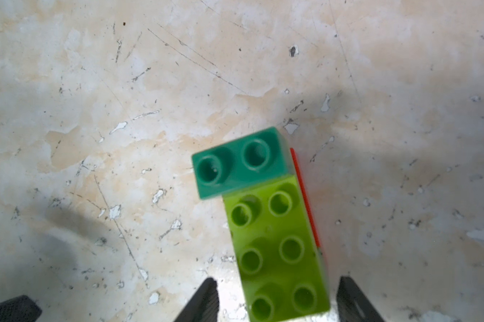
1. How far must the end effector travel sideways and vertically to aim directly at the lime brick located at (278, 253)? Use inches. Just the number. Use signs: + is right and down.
[+0.1, -0.7]
